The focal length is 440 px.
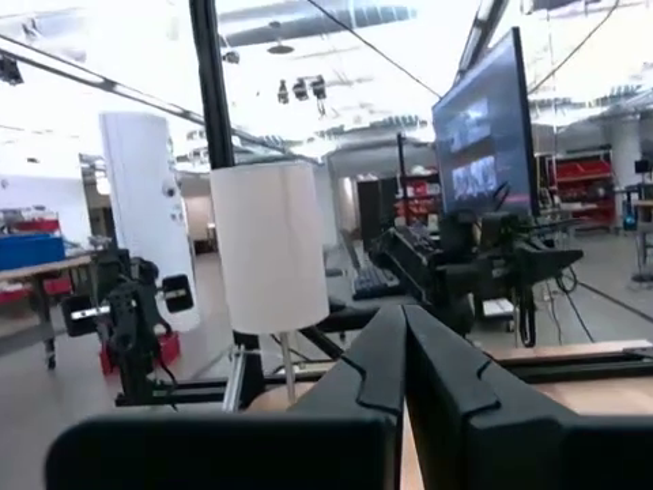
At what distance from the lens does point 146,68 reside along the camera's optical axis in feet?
15.784

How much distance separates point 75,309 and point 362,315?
66.5 cm

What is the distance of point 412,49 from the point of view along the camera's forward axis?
4.914 meters

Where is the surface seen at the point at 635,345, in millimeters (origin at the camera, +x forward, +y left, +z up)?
(775, -580, -187)

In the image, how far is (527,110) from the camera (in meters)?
0.964

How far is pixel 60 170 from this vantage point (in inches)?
216.15

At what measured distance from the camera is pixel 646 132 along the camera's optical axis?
527.2 cm

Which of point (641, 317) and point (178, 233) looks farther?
point (178, 233)

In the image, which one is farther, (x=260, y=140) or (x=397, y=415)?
(x=260, y=140)

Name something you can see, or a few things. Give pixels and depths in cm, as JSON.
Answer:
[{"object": "monitor", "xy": [484, 124], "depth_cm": 117.0}]

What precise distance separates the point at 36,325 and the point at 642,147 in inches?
280.11

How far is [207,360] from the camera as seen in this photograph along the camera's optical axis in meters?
3.736

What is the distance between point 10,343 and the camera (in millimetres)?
3763

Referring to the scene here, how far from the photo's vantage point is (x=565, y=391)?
68.2cm

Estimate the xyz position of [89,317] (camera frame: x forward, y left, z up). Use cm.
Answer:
(69.3, 35.6, -11.0)

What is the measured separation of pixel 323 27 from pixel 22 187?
3.809m

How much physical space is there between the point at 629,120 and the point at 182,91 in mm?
5467

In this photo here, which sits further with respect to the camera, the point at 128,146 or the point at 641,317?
the point at 128,146
